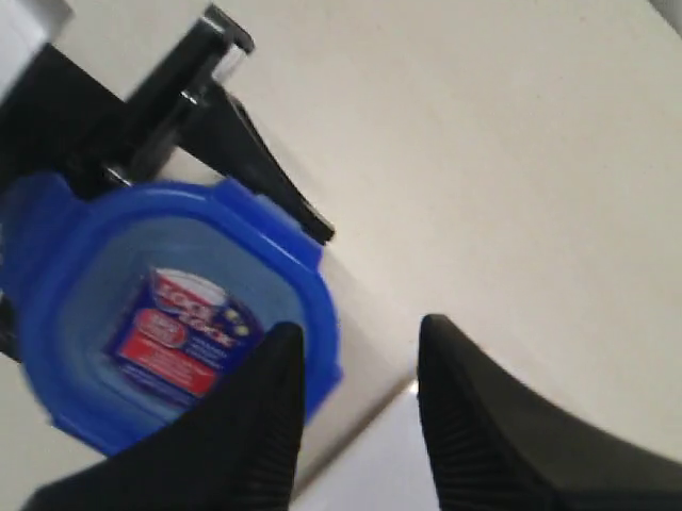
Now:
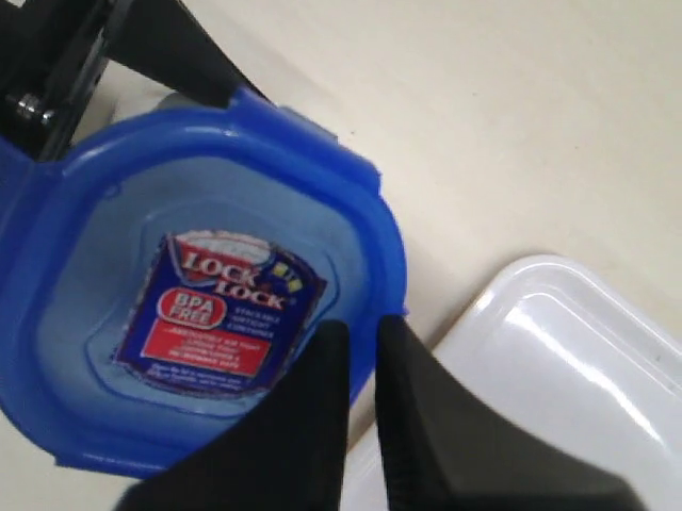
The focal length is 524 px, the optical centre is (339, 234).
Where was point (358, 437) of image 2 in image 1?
hidden
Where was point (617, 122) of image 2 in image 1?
[524, 248]
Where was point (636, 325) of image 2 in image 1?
hidden
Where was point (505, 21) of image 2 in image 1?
[451, 158]
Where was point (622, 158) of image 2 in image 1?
[525, 276]
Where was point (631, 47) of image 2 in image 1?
[540, 194]
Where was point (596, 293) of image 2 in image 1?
hidden
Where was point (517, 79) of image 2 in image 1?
[454, 202]
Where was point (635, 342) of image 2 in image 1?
hidden
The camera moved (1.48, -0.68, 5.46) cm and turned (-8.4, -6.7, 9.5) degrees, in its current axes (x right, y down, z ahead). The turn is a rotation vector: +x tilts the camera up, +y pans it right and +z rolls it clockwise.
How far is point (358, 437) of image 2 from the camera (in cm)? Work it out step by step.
Match in image 1: hidden, so can't triangulate
Depth: about 26.6 cm
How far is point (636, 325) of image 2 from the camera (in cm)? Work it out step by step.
Match in image 1: hidden, so can't triangulate
Depth: about 25.2 cm
